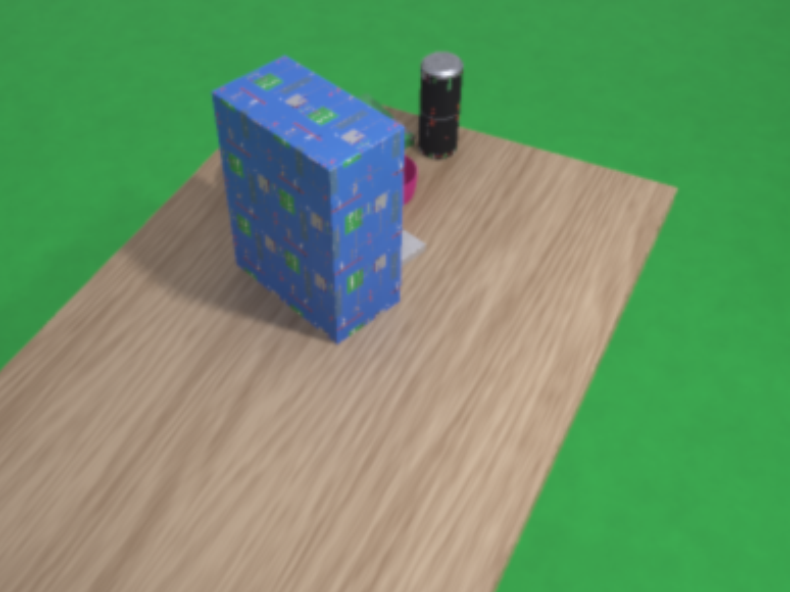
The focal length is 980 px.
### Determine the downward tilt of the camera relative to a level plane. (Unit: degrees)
approximately 45 deg

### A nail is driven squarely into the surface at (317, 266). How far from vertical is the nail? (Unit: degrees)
approximately 90 deg

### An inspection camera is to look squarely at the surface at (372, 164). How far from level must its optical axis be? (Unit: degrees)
approximately 0 deg

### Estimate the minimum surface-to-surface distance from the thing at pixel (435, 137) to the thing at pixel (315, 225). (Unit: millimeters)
approximately 213 millimetres

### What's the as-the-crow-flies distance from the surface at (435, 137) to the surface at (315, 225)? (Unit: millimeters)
approximately 362 millimetres

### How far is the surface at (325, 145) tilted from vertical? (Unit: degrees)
approximately 90 deg

